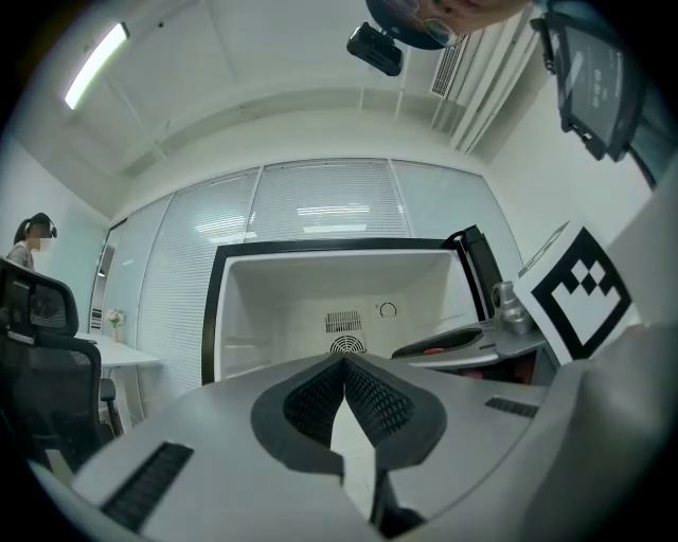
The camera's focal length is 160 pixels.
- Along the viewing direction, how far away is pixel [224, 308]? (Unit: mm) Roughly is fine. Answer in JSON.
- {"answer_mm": 180}
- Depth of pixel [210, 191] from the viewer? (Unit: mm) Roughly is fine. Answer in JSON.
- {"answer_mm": 1079}
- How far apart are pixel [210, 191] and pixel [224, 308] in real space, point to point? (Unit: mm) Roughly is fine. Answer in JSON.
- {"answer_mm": 1541}
